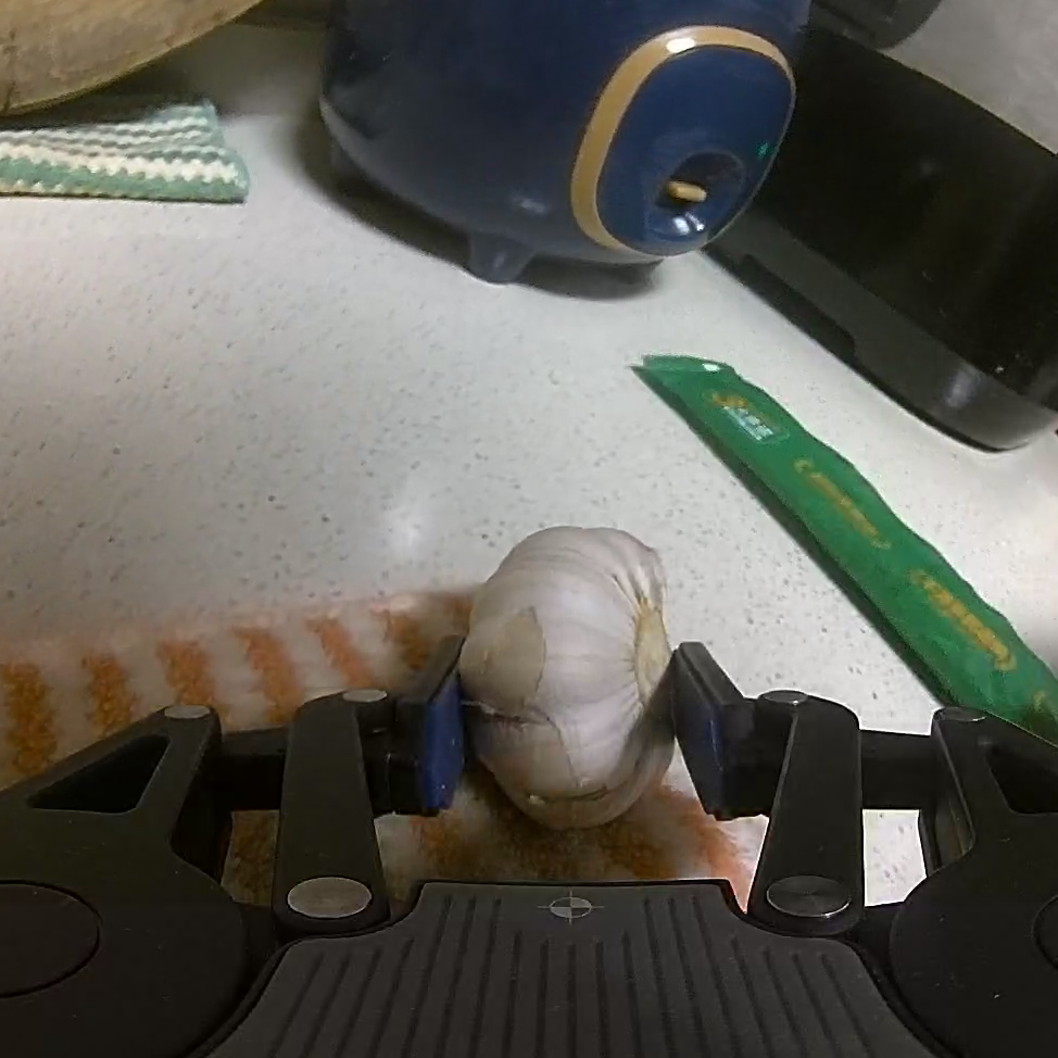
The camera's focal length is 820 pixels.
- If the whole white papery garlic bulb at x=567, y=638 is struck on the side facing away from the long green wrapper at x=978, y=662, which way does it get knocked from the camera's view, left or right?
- right
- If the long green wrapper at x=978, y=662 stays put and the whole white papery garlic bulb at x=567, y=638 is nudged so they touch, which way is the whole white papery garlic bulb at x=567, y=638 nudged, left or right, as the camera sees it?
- right
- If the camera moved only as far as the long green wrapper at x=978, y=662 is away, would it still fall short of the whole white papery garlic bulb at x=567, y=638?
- no
